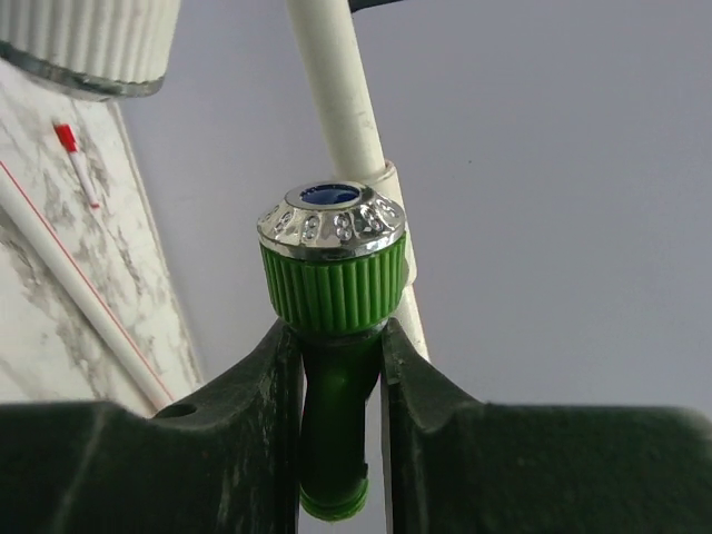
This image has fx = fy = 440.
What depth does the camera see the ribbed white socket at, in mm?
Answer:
The ribbed white socket appears at a camera distance of 85 millimetres.
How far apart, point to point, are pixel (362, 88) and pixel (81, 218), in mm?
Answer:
distance from pixel (362, 88) to pixel (81, 218) is roughly 493 millimetres
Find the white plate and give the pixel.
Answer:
This photo doesn't show any white plate.
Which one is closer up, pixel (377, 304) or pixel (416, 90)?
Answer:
Depth-wise, of pixel (377, 304) and pixel (416, 90), the nearer is pixel (377, 304).
